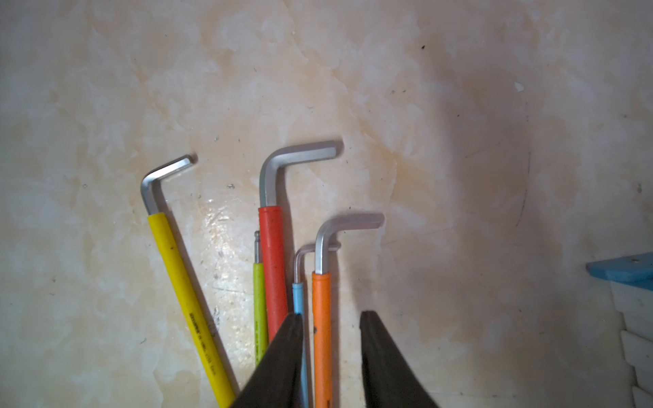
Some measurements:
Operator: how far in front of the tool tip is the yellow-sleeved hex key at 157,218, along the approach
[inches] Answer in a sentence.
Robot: The along-axis distance from the fingertips to the yellow-sleeved hex key at 157,218 works out to 2.4 in.
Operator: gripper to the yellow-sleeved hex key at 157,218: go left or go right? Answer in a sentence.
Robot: To grasp the yellow-sleeved hex key at 157,218, the jaws have to slide left.
